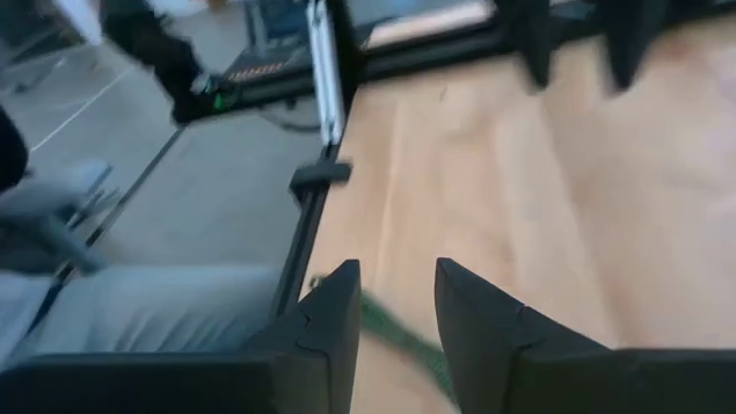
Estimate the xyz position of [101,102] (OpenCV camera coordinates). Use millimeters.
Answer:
(-2550, -998, 3532)

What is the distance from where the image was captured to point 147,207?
2001 millimetres

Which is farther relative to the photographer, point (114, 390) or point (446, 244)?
point (446, 244)

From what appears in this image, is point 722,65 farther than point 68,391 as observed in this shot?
Yes

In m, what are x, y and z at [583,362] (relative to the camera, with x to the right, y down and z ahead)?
(0.027, 0.020, 0.048)

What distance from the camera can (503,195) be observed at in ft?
0.935

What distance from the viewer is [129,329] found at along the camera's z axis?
580mm

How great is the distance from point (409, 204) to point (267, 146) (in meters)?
1.897

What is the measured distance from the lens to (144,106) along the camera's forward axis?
314.0cm

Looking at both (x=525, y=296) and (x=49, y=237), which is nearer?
(x=525, y=296)

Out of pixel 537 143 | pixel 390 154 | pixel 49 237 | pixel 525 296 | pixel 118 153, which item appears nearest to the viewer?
pixel 525 296

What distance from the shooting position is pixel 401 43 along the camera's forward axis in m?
0.481

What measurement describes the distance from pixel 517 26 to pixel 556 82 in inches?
9.26

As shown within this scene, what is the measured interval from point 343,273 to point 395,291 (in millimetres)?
169

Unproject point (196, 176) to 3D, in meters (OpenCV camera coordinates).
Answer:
(-0.958, -0.168, 2.079)

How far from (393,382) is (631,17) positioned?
212mm

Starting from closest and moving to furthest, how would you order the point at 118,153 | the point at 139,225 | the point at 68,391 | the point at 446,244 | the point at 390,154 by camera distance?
the point at 68,391 < the point at 446,244 < the point at 390,154 < the point at 139,225 < the point at 118,153

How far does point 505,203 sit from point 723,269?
0.406 feet

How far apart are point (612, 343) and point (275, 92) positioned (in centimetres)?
45.9

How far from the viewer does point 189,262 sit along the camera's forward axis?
5.194ft

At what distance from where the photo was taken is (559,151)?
30.0 cm

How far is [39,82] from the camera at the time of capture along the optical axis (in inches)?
173.58

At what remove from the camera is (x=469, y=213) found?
282mm
